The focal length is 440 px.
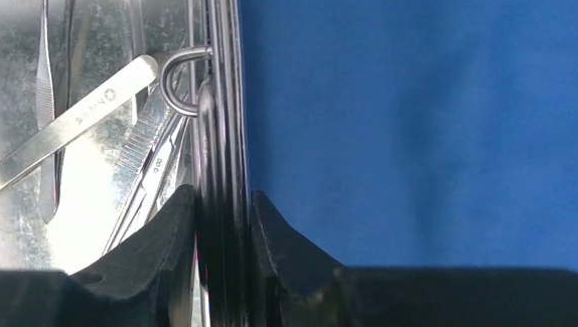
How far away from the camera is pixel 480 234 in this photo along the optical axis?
18.2 cm

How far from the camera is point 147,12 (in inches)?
5.28

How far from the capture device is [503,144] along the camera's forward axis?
0.172 meters

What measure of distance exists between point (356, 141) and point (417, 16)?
1.93 inches

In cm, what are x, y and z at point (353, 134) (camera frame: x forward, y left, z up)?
(17.0, -2.4, 1.1)

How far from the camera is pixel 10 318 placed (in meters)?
0.032

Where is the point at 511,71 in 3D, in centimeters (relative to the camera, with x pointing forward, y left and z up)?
(16.4, -7.8, 3.3)

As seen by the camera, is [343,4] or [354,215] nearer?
[343,4]

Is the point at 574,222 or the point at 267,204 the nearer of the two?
the point at 267,204

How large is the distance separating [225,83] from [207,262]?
0.051 m

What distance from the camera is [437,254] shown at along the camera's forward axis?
7.24 inches

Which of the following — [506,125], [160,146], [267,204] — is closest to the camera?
[267,204]

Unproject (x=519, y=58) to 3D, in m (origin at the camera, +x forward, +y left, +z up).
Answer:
(0.163, -0.080, 0.037)

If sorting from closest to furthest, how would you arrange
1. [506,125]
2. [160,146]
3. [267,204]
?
[267,204] < [160,146] < [506,125]

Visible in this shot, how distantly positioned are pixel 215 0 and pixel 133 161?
0.062 m

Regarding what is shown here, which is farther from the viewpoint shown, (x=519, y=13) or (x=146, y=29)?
(x=519, y=13)

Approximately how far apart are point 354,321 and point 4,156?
0.140 m

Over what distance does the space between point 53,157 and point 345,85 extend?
0.354ft

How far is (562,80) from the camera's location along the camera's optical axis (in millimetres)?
165

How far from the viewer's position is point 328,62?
162mm

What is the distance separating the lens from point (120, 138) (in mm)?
142

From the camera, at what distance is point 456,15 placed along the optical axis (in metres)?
0.158

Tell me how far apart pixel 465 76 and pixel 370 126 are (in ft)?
0.122
